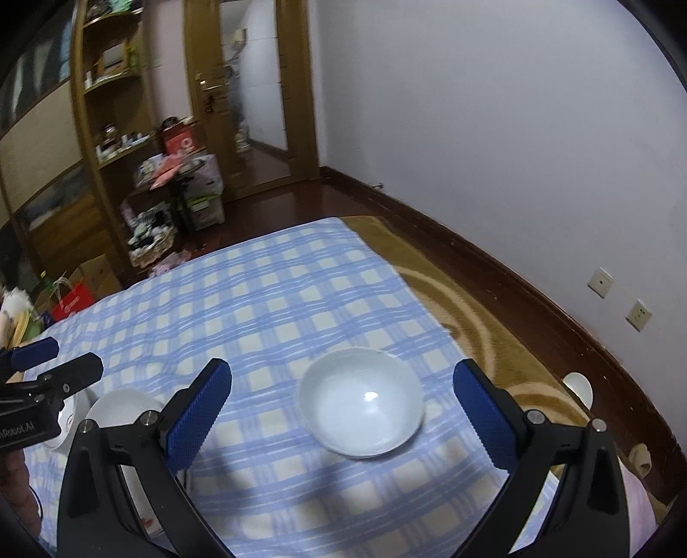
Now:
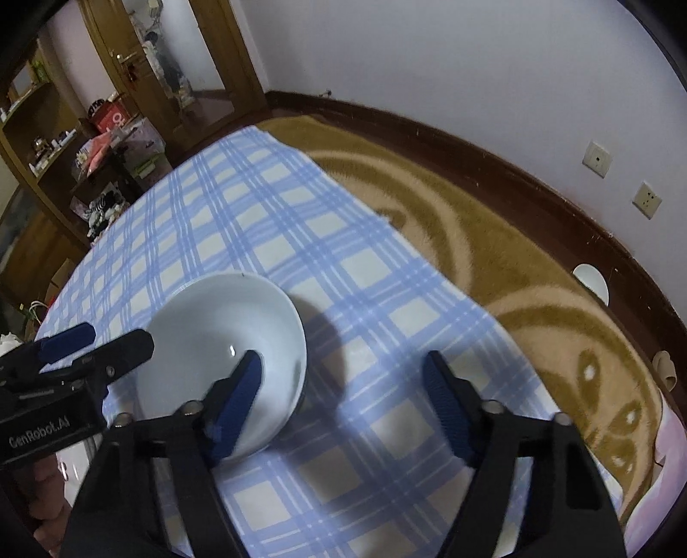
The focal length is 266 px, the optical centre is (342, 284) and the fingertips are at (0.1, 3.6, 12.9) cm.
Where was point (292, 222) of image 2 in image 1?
[389, 321]
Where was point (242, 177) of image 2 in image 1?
[344, 271]
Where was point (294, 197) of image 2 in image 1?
[388, 301]
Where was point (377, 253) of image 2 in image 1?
[442, 352]
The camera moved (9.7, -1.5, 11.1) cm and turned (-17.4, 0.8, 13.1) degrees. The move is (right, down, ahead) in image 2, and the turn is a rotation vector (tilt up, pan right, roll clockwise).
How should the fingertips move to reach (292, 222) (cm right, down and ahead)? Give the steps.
Match in image 1: (389, 321)
Lens distortion: small
With the camera's turn undone = (389, 321) rotated by (17.4, -0.8, -13.1) degrees = (384, 229)
Shift in x = 384 − 292 = 92 px
Pixels from centre = 384 − 342 = 42 px
Depth = (focal length × move right − pixels from centre × move ahead) / shift = (266 × 9.7 − 42 × 11.1) / 92 = (2580.2 − 466.2) / 92 = 2114 / 92 = 23.0 cm
Right of the camera ≈ -4.5 cm
Down from the camera ≈ -5.5 cm
Offset = (right, down, depth) − fingertips = (-4.5, -5.5, 23.0) − (0.1, 3.6, 12.9) = (-4.6, -9.1, 10.1) cm
Between the fingers? no
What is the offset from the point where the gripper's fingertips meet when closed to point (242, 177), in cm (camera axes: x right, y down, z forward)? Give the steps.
Match in image 1: (344, 271)
Lens distortion: too large to triangulate
Depth ≈ 28.4 cm
Right of the camera ≈ -12.0 cm
Down from the camera ≈ -12.9 cm
Offset = (right, down, depth) − fingertips = (-12.0, -12.9, 28.4) − (0.1, 3.6, 12.9) = (-12.1, -16.5, 15.5) cm
Between the fingers? no
